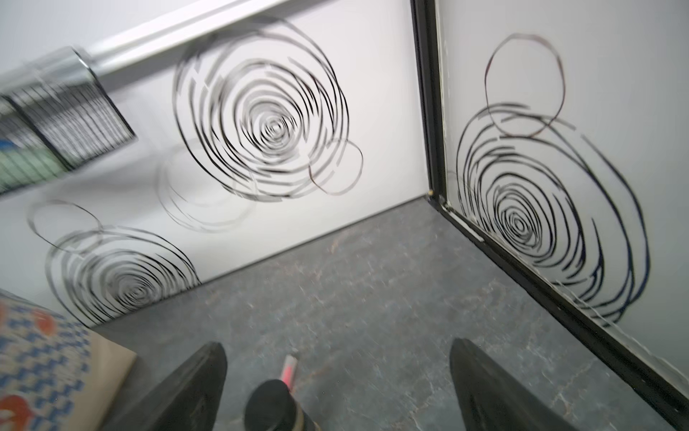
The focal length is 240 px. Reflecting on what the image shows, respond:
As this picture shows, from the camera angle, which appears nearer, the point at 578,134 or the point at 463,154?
the point at 578,134

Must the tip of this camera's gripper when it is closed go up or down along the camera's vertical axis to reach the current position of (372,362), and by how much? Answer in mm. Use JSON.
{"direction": "down", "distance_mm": 125}

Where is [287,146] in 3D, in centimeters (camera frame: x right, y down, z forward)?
(-10.2, -13.0, 49.7)

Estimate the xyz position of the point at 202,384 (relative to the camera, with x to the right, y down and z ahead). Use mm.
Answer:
(-43, 51, 78)

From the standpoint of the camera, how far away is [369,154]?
1.734ft

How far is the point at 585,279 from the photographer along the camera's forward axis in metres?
0.30

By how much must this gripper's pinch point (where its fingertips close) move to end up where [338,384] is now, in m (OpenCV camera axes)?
(0.002, 0.146, 0.201)

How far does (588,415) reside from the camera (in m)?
0.21

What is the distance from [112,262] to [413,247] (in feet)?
2.19

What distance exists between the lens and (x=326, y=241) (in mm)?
534

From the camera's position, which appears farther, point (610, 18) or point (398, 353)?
point (398, 353)

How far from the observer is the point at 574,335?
259mm

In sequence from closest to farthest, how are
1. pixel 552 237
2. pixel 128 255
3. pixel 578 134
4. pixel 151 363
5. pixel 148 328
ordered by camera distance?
pixel 578 134
pixel 552 237
pixel 151 363
pixel 148 328
pixel 128 255

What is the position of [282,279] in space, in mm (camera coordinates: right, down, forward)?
(-110, 122, 482)

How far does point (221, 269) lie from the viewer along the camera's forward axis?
1.961 feet

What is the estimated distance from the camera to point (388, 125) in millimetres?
506

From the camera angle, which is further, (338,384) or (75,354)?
(75,354)

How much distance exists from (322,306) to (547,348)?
0.29 m

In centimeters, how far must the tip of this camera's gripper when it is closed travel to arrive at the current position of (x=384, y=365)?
24.5

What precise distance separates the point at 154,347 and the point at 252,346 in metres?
0.22

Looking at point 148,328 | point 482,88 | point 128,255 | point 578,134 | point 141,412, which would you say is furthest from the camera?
point 128,255

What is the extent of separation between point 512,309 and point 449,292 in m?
0.07

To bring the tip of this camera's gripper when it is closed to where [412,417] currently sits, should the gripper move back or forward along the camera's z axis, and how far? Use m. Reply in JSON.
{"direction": "forward", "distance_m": 0.154}

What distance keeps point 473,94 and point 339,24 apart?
25.1 centimetres

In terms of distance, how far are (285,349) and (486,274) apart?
0.31 m

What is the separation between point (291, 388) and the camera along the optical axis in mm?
308

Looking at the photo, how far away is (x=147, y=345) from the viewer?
45.4cm
